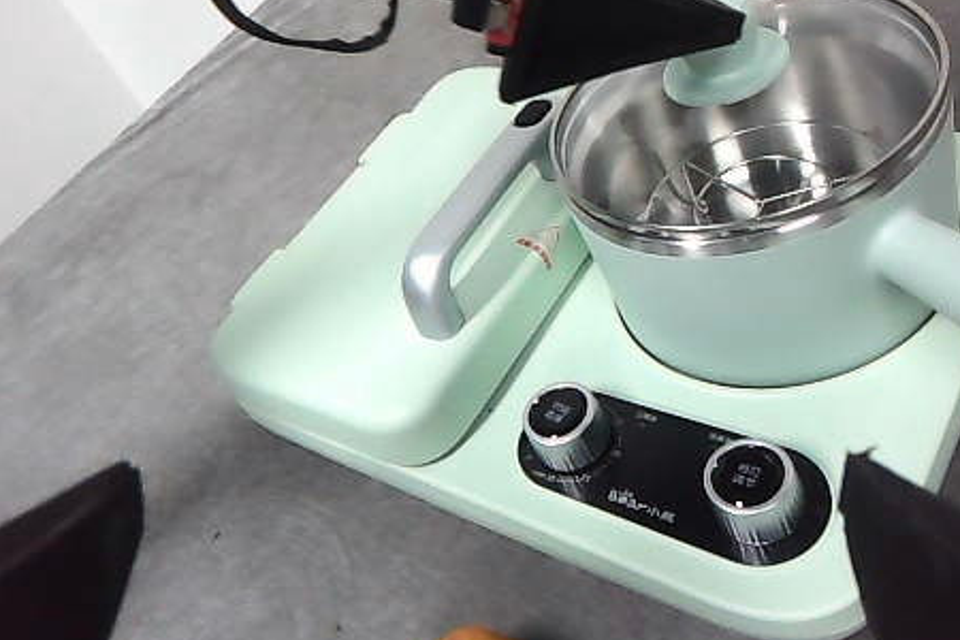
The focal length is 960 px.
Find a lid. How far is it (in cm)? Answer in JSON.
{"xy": [666, 176], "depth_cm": 44.1}
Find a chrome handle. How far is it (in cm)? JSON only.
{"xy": [427, 267], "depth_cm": 43.4}
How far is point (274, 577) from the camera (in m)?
0.500
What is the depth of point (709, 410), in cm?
40.3
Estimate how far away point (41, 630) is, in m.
0.100
